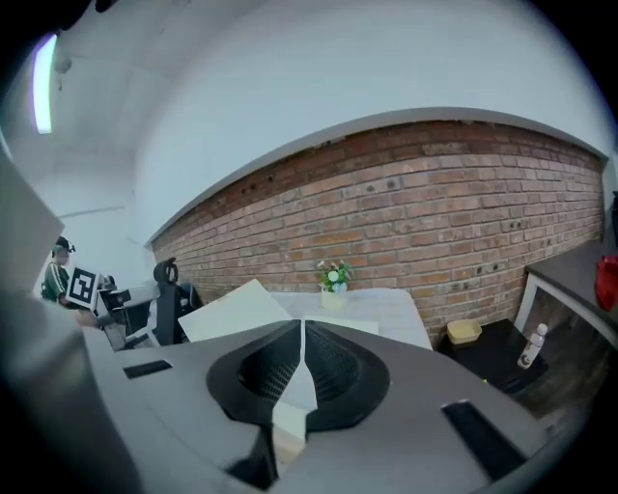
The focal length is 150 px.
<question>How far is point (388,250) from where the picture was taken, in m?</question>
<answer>approx. 0.570 m</answer>
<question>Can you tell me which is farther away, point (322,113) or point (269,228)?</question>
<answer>point (269,228)</answer>
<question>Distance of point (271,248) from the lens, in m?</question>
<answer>approx. 0.784 m</answer>
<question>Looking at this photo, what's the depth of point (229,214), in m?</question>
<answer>approx. 0.854 m</answer>
